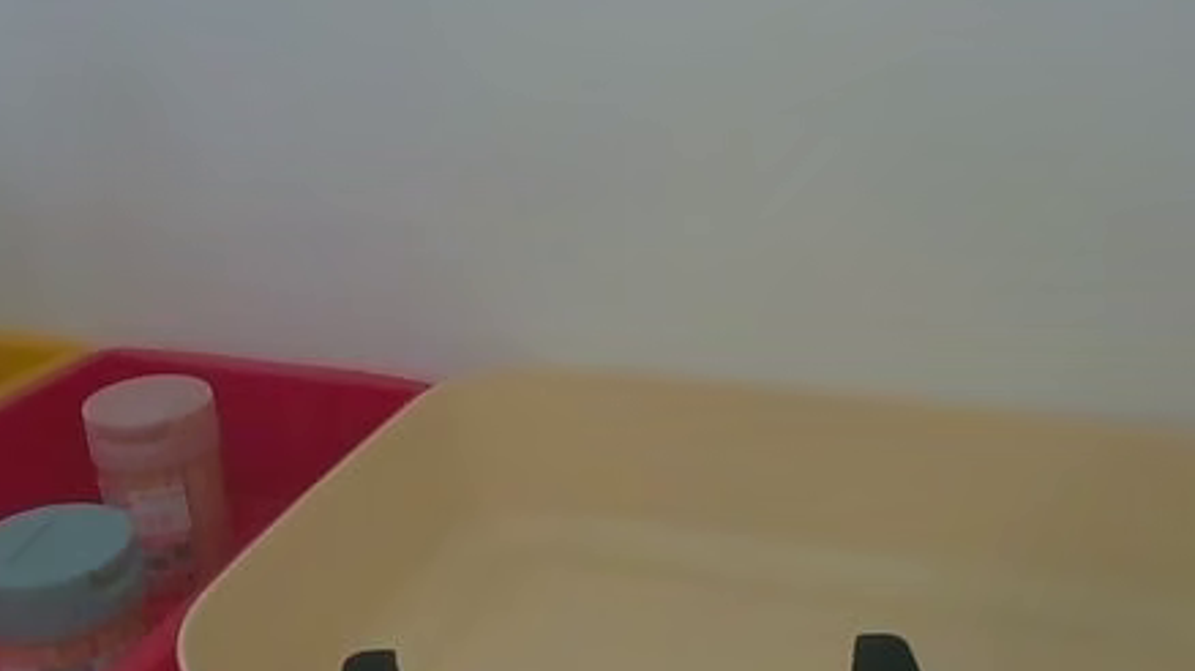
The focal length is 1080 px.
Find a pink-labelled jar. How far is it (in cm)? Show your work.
Pixel: (151, 424)
Endpoints: (101, 497), (222, 473)
Size in pixels = √((222 - 101)² + (497 - 473)²) = 123 px
Real size ≈ 4.6 cm
Distance = focal length · real size / size in pixels = 1080 · 4.6 / 123 = 40.4 cm
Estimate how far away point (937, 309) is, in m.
0.416
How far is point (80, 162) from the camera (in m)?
0.506
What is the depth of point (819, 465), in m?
0.451
